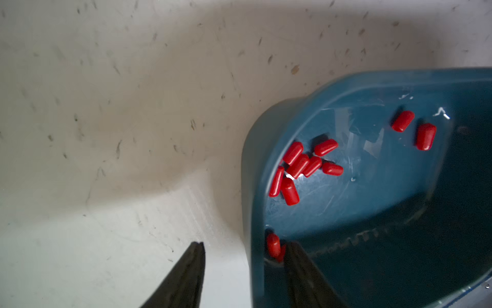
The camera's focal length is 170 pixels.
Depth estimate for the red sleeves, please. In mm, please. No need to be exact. 133 mm
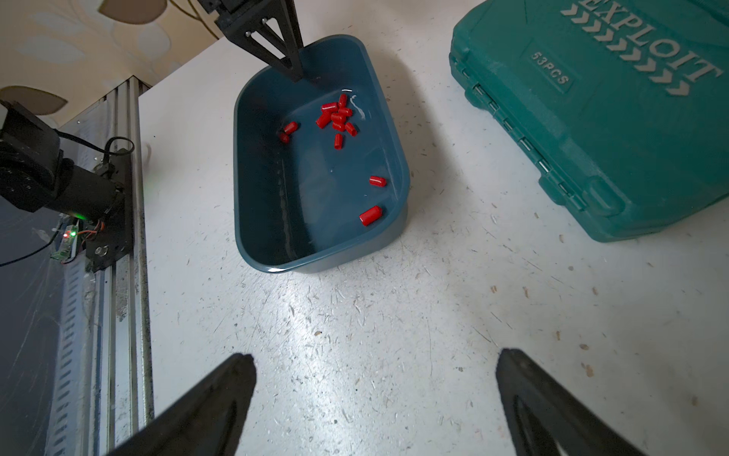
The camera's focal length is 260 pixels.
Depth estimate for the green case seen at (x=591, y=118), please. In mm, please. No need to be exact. 190 mm
